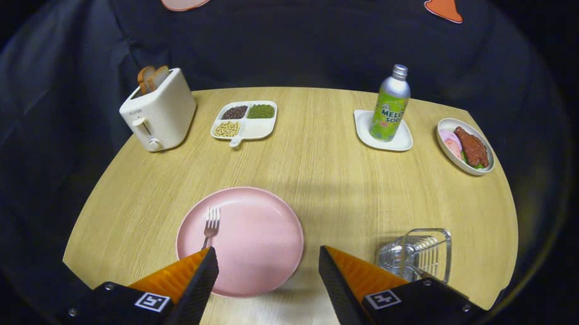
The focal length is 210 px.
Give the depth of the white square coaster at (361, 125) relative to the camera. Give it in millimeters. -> 456
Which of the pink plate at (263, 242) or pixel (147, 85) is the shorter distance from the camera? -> pink plate at (263, 242)
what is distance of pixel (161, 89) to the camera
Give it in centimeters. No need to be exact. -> 36
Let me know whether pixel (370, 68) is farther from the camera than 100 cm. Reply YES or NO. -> NO
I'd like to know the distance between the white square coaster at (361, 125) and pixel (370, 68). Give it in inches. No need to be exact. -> 11
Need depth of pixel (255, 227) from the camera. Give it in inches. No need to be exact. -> 12
